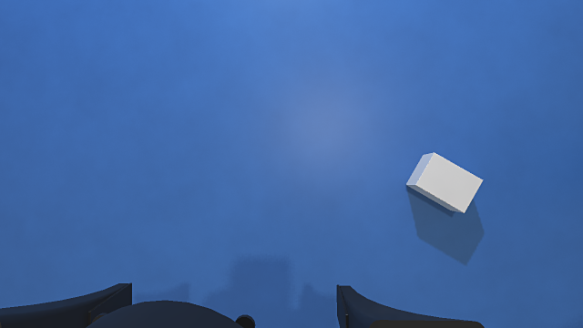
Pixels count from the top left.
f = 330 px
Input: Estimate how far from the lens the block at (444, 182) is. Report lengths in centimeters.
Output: Estimated at 28.9 cm.
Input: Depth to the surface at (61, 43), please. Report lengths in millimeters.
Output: Around 337 mm.
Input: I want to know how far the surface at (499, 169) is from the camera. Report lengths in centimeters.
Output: That's 31.5 cm.
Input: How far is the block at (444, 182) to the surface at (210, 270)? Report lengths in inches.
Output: The distance is about 9.1 in.
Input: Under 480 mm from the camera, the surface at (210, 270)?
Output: yes
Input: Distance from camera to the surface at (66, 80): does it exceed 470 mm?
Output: no
